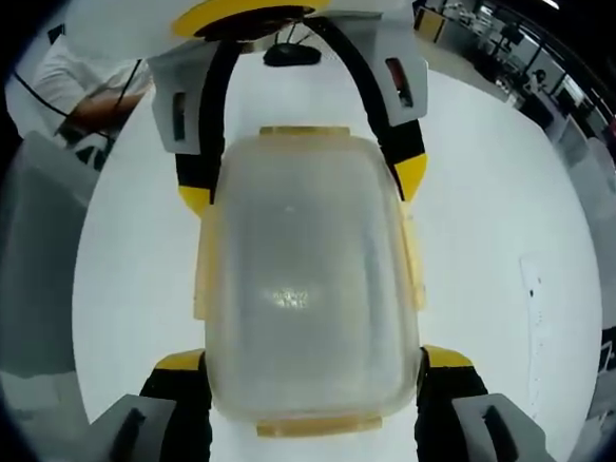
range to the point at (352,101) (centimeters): 27.1
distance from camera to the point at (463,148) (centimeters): 25.8
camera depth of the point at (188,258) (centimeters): 17.8
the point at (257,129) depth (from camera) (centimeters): 23.9
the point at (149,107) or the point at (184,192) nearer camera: point at (184,192)
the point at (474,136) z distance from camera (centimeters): 27.7
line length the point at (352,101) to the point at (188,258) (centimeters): 28.1
